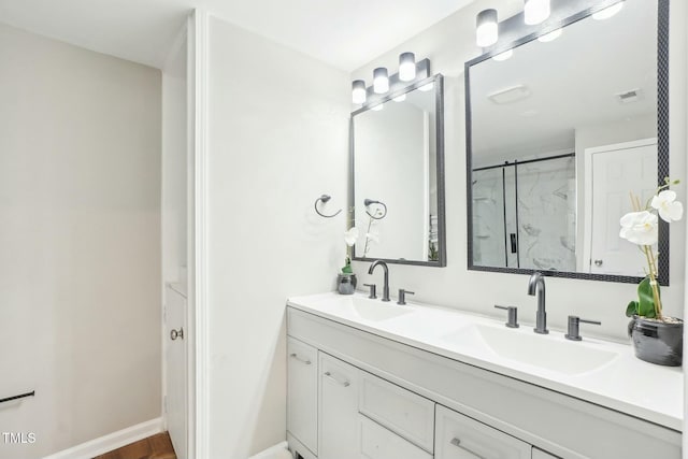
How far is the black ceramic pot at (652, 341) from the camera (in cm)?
93.2
